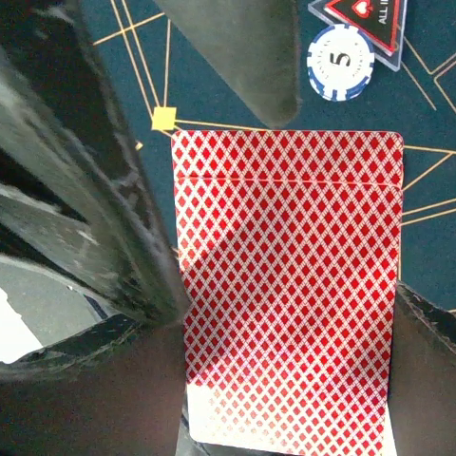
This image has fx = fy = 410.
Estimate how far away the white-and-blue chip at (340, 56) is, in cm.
23.4
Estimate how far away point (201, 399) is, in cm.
12.9
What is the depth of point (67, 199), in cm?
6.4
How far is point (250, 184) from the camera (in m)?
0.11
